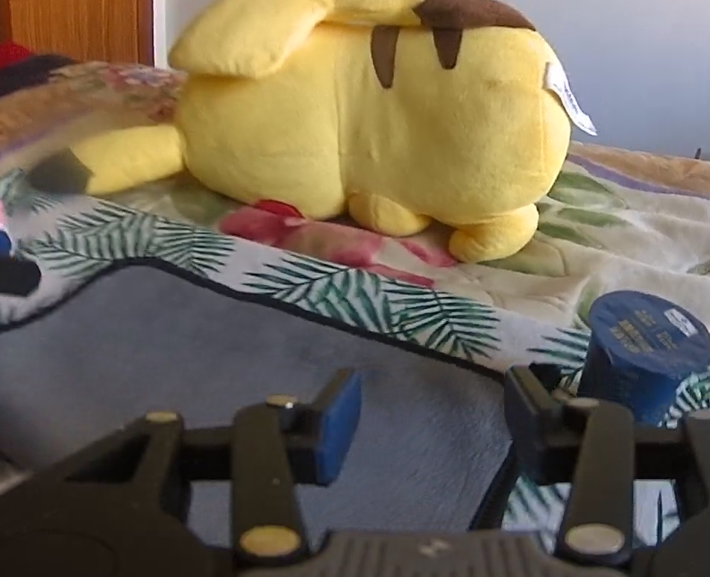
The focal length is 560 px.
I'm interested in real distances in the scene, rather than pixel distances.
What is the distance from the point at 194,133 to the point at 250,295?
0.211 m

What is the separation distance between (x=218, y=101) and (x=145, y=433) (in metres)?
0.435

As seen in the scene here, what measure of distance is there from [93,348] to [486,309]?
0.819 ft

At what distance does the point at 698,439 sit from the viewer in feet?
0.238

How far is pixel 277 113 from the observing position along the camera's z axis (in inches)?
18.14

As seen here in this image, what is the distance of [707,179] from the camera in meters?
0.583

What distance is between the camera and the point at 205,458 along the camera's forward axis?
90mm

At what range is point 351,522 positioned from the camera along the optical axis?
0.695ft

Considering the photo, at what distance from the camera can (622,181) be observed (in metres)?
0.588

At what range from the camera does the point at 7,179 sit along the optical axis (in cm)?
49.5

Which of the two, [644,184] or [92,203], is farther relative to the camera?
[644,184]

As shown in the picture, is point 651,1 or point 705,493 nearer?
point 705,493

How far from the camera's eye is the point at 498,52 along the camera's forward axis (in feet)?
1.346

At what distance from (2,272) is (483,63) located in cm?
37.1

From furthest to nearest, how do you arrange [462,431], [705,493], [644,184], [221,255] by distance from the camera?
[644,184] > [221,255] > [462,431] > [705,493]

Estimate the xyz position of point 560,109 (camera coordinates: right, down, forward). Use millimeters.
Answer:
(165, -146, 410)

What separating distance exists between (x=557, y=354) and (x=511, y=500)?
12.1 cm

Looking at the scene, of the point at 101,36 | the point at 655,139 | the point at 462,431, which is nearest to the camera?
the point at 462,431

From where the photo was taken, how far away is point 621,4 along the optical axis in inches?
43.94

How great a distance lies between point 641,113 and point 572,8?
327 mm

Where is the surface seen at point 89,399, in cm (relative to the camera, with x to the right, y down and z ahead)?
(-13.8, 5.8, 25.8)

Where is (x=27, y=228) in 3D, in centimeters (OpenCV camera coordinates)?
(-28.5, -4.5, 41.6)
